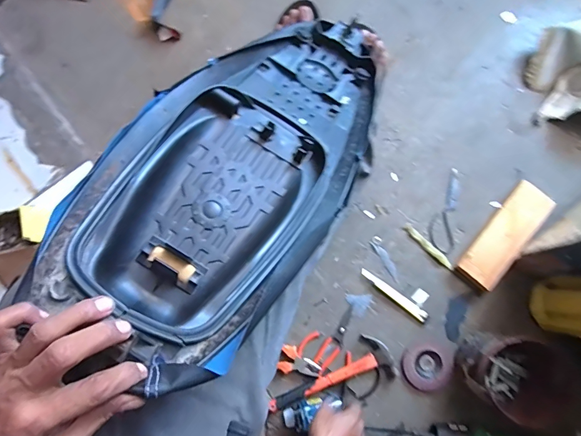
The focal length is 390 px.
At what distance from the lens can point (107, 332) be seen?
28.8 centimetres

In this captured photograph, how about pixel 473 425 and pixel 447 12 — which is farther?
pixel 447 12

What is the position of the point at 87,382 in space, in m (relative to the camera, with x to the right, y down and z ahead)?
(-0.152, 0.123, 0.294)

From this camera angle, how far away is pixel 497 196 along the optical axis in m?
0.84

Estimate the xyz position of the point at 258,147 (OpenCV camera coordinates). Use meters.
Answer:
(-0.043, -0.096, 0.531)

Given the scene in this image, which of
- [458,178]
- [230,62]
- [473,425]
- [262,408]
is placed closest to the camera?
[262,408]

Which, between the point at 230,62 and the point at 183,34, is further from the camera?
the point at 183,34

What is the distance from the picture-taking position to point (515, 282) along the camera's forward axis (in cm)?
77.5

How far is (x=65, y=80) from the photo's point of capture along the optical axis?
917 mm

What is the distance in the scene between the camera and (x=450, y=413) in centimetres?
77.2

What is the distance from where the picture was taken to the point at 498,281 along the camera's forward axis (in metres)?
0.79

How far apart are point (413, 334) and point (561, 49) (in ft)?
2.29

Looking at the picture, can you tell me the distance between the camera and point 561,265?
0.69 meters

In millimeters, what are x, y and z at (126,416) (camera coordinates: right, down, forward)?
(-176, 214, 422)

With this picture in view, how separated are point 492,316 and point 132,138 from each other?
73.9 centimetres

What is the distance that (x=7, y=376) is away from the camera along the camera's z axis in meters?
0.28

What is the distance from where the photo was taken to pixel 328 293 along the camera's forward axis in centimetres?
82.7

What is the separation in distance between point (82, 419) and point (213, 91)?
388 mm

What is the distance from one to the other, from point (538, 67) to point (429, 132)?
0.905 ft

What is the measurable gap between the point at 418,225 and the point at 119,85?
758 millimetres

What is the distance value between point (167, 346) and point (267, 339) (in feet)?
0.60

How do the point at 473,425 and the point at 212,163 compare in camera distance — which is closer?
the point at 212,163

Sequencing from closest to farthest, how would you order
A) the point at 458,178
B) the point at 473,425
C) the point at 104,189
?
the point at 104,189
the point at 473,425
the point at 458,178
